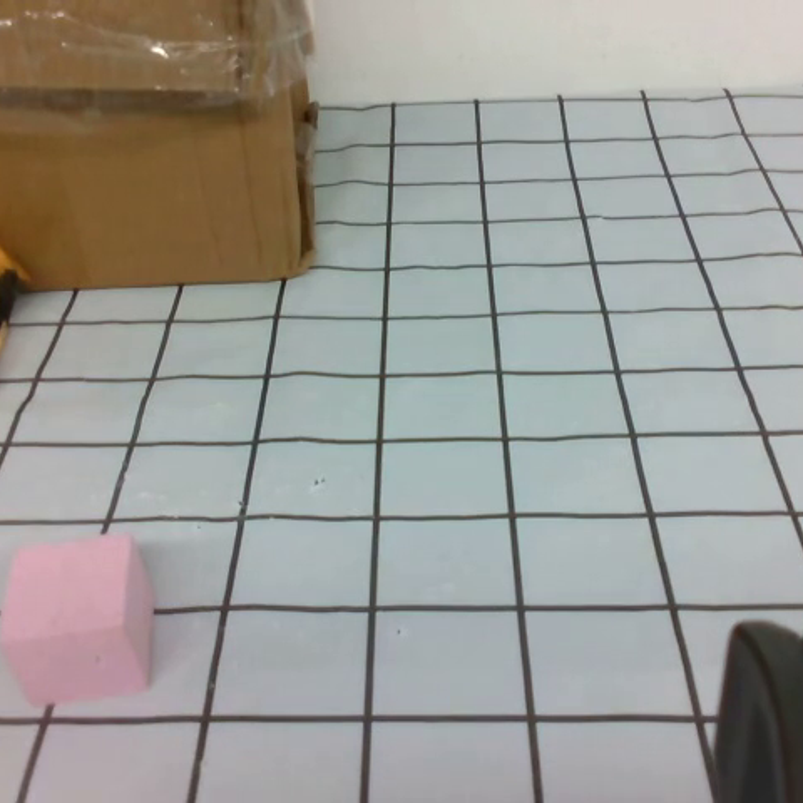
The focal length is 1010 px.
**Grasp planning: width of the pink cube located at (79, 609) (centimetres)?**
5.1

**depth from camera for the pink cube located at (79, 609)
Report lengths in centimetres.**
31.3

